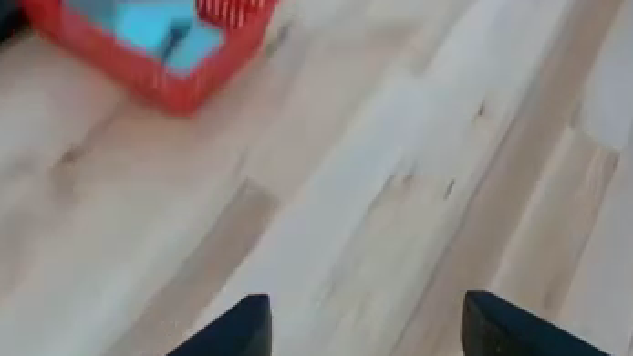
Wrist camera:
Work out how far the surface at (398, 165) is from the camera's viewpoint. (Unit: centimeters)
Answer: About 39.6 centimeters.
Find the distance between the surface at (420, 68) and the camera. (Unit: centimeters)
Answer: About 45.1 centimeters.
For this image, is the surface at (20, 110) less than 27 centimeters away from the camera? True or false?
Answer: False.
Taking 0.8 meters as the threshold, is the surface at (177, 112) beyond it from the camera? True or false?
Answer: False.
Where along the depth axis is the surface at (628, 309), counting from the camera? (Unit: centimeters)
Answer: About 35.9 centimeters.
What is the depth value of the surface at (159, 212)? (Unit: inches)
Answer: About 13.8 inches.
